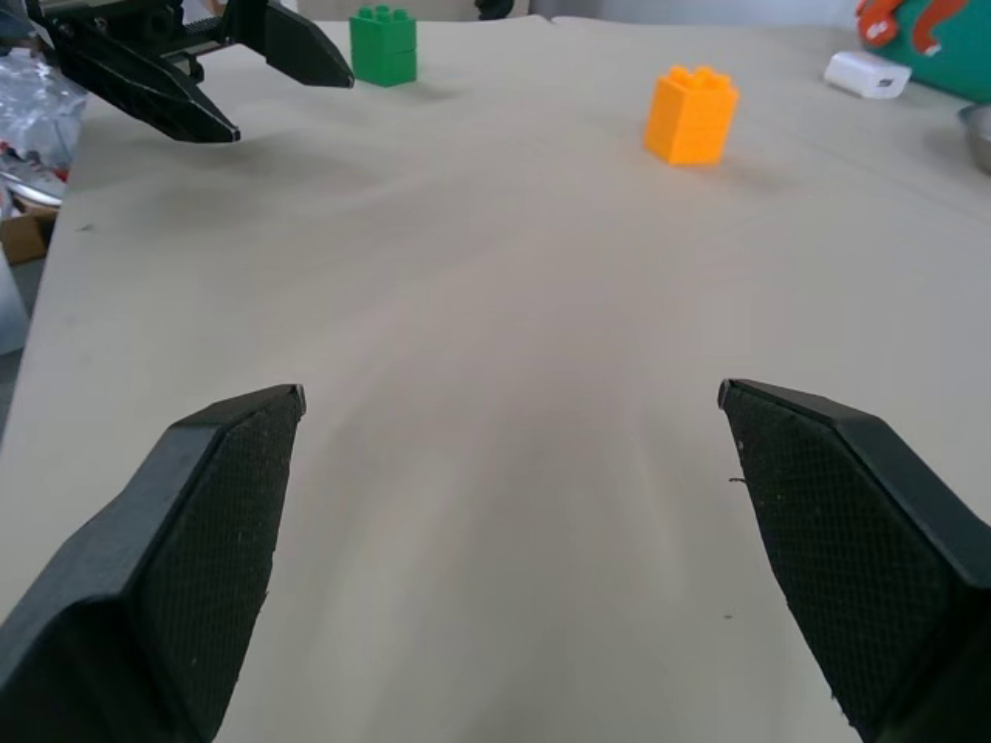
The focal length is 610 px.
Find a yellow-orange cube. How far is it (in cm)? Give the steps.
Location: (692, 113)
Endpoints: (675, 164), (704, 68)
Span in the image = √((704 − 675)² + (164 − 68)²) = 100 px
Real span ≈ 5.3 cm
Distance from the camera = focal length × real span ÷ span in the image = 610 × 5.3 ÷ 100 = 32.3 cm
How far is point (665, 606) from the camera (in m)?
0.119
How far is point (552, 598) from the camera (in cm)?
12.2
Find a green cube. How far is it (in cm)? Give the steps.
Location: (383, 45)
Endpoints: (350, 46), (415, 46)
Span in the image = 415 − 350 = 65 px
Real span ≈ 4.3 cm
Distance from the camera = focal length × real span ÷ span in the image = 610 × 4.3 ÷ 65 = 40.4 cm
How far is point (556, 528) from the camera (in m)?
0.135
